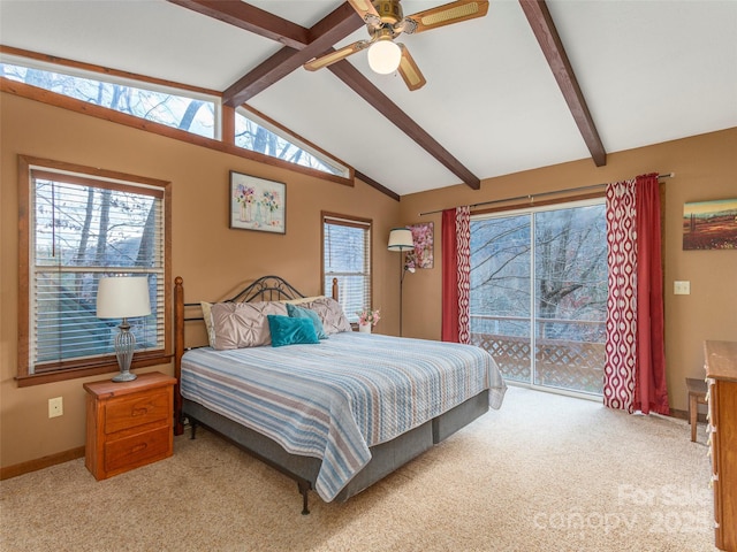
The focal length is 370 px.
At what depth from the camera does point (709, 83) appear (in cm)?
276

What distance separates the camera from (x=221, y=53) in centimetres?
291

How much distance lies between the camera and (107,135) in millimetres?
2828

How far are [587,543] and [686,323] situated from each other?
8.44 ft

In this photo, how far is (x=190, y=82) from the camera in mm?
3283

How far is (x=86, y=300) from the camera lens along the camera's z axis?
273cm

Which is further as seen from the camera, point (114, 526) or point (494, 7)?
point (494, 7)

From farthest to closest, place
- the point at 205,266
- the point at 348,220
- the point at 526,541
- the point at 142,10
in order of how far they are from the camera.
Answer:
the point at 348,220 → the point at 205,266 → the point at 142,10 → the point at 526,541

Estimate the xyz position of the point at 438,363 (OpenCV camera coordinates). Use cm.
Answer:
(49, 63, 261)

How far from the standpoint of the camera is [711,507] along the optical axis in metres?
2.04

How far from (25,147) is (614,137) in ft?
15.8

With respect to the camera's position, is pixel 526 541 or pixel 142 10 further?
pixel 142 10

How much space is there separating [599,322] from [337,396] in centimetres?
348

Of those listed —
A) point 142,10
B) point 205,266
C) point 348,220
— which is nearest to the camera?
point 142,10

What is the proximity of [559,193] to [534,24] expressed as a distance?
85.5 inches

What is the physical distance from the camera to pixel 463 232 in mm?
4766

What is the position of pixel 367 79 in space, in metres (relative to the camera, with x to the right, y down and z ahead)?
(-0.01, -1.71, 3.21)

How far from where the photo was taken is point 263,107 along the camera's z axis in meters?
3.79

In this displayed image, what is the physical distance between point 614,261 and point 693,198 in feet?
2.68

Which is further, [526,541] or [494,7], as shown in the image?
[494,7]

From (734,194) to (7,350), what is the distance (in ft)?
18.6

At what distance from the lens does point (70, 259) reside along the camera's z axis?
266 cm

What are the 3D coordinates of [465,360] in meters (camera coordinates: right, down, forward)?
(0.75, 0.65, 2.82)
